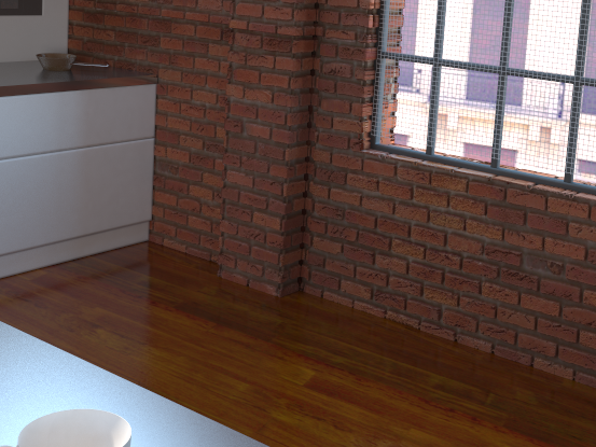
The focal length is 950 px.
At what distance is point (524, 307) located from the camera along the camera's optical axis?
12.0 feet

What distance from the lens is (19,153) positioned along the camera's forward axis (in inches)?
167

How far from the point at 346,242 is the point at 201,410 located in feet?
3.92

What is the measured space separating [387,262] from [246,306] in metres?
0.64

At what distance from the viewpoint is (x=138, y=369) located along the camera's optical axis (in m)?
3.52

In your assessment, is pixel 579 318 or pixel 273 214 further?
pixel 273 214

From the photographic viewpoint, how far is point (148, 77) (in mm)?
4706

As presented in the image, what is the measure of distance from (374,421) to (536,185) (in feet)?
3.53

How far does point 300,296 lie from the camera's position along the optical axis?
431 cm

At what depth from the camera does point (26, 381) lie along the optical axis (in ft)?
4.39

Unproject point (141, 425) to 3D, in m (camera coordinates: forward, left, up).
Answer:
(1.23, 0.19, -0.25)

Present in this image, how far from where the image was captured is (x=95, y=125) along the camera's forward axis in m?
4.53

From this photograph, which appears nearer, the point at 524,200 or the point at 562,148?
the point at 524,200

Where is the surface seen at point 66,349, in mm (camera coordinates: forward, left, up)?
(3667, 854, -457)

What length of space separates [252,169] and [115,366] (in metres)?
1.13

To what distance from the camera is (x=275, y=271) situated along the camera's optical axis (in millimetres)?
4291

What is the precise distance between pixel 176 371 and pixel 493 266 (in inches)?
49.6

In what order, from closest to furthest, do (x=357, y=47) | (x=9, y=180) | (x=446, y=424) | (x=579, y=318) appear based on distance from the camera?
1. (x=446, y=424)
2. (x=579, y=318)
3. (x=357, y=47)
4. (x=9, y=180)

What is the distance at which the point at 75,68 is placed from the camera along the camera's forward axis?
481 cm

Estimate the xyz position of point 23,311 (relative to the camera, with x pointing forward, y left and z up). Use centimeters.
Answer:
(400, 111, -35)

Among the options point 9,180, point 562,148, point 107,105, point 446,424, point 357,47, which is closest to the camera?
point 446,424

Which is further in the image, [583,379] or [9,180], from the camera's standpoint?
[9,180]

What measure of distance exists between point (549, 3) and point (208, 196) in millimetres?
3512
